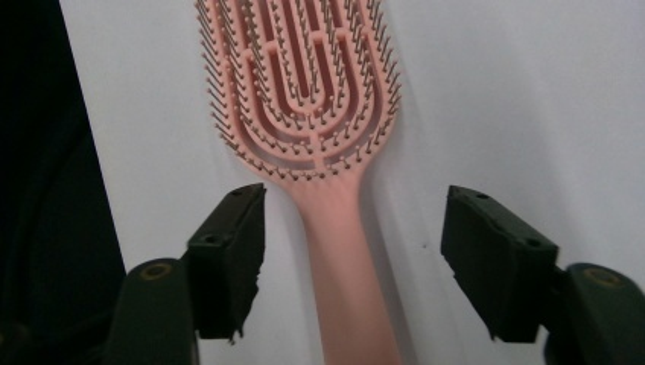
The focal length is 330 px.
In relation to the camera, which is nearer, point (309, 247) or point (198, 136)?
point (309, 247)

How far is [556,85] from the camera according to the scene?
0.449 ft

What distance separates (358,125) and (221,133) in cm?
5.5

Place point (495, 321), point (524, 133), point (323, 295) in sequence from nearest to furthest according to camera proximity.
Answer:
point (495, 321), point (323, 295), point (524, 133)

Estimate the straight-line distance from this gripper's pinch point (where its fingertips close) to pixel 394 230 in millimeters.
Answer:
32

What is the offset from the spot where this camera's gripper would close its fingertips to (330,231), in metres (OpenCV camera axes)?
(-0.006, 0.011, 0.003)

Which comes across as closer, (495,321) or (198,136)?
(495,321)

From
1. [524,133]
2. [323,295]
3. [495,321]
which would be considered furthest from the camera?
[524,133]

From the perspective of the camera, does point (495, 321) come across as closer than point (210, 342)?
Yes

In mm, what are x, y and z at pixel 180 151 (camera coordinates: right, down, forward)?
(-61, -13, 141)

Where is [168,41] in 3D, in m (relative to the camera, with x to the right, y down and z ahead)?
(-0.069, -0.063, 0.147)

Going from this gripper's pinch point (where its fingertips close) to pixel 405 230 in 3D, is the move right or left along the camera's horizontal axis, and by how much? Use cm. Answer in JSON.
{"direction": "right", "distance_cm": 2.5}

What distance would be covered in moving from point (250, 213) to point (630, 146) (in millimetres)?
153

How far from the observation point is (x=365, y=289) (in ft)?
0.37

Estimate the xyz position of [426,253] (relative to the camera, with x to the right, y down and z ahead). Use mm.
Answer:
(42, 28, 132)

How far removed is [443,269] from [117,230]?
0.444ft

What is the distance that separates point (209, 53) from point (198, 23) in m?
0.03

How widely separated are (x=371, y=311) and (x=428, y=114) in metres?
0.08

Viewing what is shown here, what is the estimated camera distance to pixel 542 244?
6.7 cm

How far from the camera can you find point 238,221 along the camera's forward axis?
7.5 cm

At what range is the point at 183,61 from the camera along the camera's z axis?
145mm

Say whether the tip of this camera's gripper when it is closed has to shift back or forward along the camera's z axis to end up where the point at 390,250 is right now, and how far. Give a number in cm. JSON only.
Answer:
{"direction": "forward", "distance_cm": 2.1}

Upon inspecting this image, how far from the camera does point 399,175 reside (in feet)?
0.45

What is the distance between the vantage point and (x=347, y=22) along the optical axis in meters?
0.13

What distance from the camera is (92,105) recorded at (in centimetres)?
14.5

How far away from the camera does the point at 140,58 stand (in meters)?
0.15

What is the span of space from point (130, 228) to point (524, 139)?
0.17 metres
